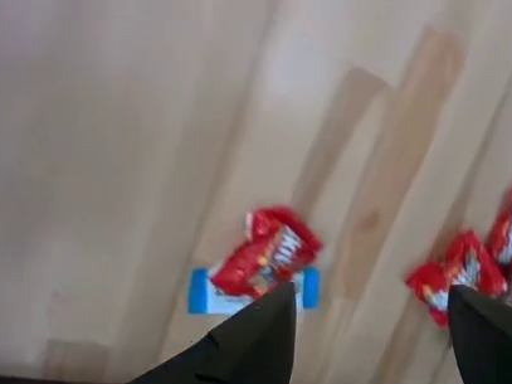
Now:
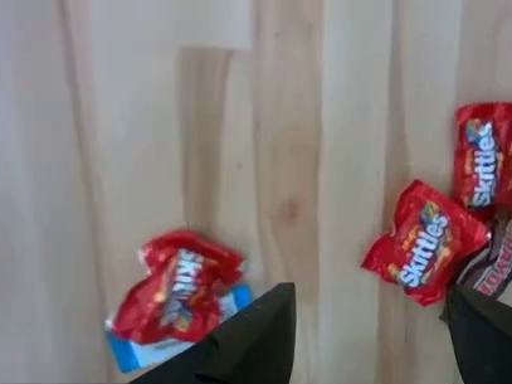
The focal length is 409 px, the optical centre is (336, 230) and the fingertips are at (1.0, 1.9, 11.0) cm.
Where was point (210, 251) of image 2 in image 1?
[302, 232]
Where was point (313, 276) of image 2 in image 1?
[365, 277]
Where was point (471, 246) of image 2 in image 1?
[491, 291]
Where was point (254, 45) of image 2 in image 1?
[400, 86]
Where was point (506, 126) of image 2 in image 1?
out of view
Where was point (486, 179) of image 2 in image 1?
out of view
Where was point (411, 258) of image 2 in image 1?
[448, 287]
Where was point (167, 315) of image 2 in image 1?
[256, 276]
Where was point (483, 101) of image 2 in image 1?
out of view
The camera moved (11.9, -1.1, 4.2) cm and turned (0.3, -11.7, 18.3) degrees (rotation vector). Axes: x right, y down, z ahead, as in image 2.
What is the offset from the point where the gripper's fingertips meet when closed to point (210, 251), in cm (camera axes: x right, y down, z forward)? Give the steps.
Same point in image 1: (302, 232)
Lens distortion: small
With the camera's turn undone = (302, 232) rotated by (-0.3, 11.7, -18.3) degrees = (387, 231)
Shift in x = 387 - 210 = 177 px
Pixels from centre = 387 - 336 = 51 px
Depth = (focal length * move right - pixels from centre * move ahead) / shift = (409 * 11.9 - 51 * 4.2) / 177 = (4867.1 - 214.2) / 177 = 4652.9 / 177 = 26.3 cm
Right of the camera = (x - centre x) * depth / focal length = (210 - 336) * 26.3 / 409 = -8.1 cm
Down from the camera = (y - centre y) * depth / focal length = (251 - 230) * 26.3 / 409 = 1.4 cm
Offset = (right, down, depth) - fingertips = (-8.1, 1.4, 26.3) - (1.0, 1.9, 11.0) = (-9.1, -0.5, 15.3) cm
Would the fingertips close on that exact spot? no
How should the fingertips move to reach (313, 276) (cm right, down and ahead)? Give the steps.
Same point in image 1: (365, 277)
Lens distortion: small
With the camera's turn undone = (365, 277) rotated by (-0.3, 11.7, -18.3) degrees = (464, 255)
Shift in x = 464 - 313 = 151 px
Pixels from centre = 464 - 336 = 128 px
Depth = (focal length * move right - pixels from centre * move ahead) / shift = (409 * 11.9 - 128 * 4.2) / 151 = (4867.1 - 537.6) / 151 = 4329.5 / 151 = 28.7 cm
Right of the camera = (x - centre x) * depth / focal length = (313 - 336) * 28.7 / 409 = -1.6 cm
Down from the camera = (y - centre y) * depth / focal length = (276 - 230) * 28.7 / 409 = 3.2 cm
Offset = (right, down, depth) - fingertips = (-1.6, 3.2, 28.7) - (1.0, 1.9, 11.0) = (-2.6, 1.3, 17.7) cm
Would the fingertips close on that exact spot? no
